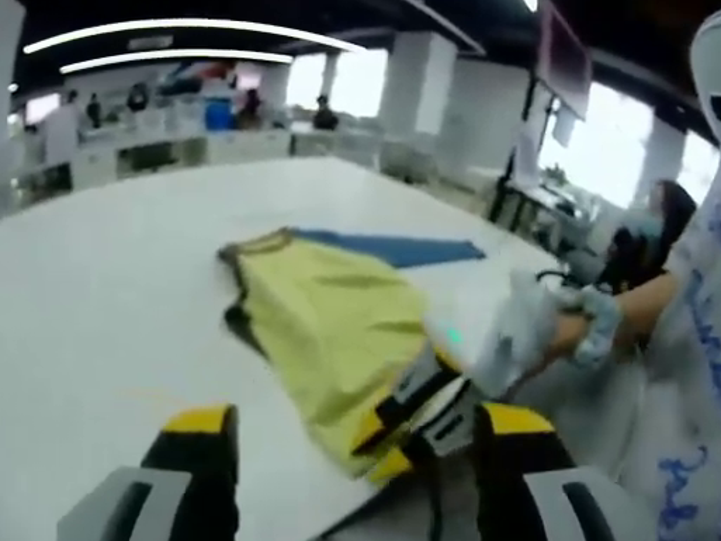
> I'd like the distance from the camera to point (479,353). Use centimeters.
It's roughly 15.5 centimeters from the lens.
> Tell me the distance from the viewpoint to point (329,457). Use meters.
0.228 meters or so.
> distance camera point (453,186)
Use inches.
188.1 inches or so.
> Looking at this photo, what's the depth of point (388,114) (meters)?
4.304 meters, roughly.
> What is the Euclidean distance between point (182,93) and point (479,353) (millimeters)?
It comes to 6232 millimeters.
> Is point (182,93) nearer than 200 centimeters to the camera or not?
No.
